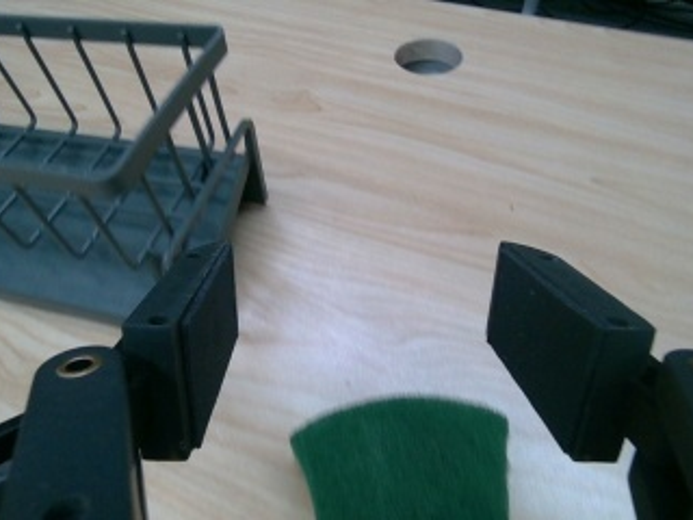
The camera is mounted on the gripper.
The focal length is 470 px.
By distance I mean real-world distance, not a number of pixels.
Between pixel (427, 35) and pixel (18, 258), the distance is 323 millimetres.
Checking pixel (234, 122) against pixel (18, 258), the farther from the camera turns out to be pixel (234, 122).
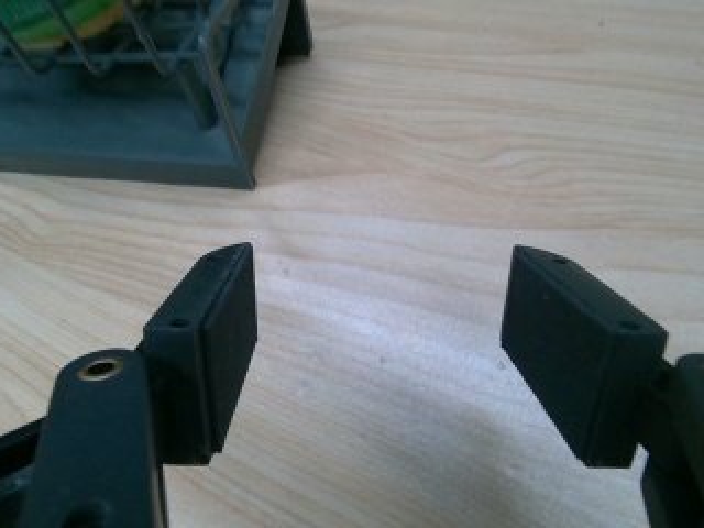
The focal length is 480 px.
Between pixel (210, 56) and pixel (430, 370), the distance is 124 millimetres.
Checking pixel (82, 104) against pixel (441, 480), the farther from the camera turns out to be pixel (82, 104).
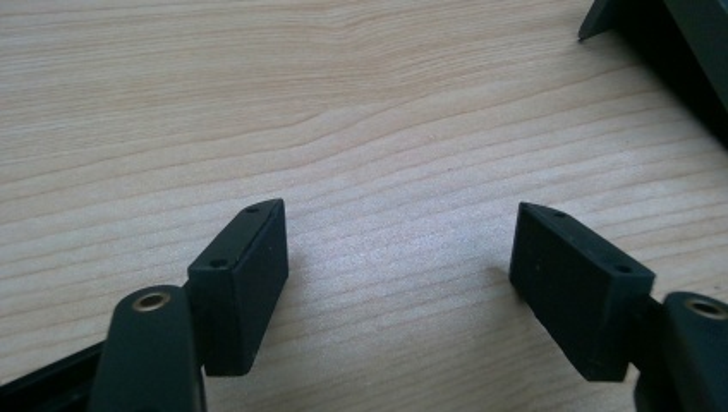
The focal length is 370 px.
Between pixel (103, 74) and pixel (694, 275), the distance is 223 millimetres.
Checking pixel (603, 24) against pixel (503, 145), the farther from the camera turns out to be pixel (603, 24).
